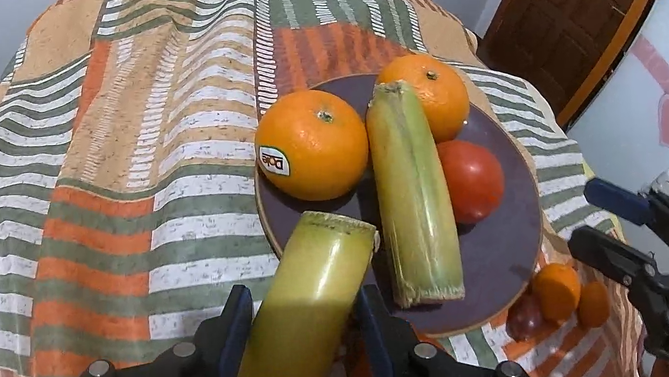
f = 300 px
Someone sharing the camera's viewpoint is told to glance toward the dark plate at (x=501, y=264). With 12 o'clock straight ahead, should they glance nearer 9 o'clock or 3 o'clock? 3 o'clock.
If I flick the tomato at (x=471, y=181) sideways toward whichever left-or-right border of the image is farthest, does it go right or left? Left.
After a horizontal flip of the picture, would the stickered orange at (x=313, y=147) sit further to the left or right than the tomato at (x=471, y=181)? Right.
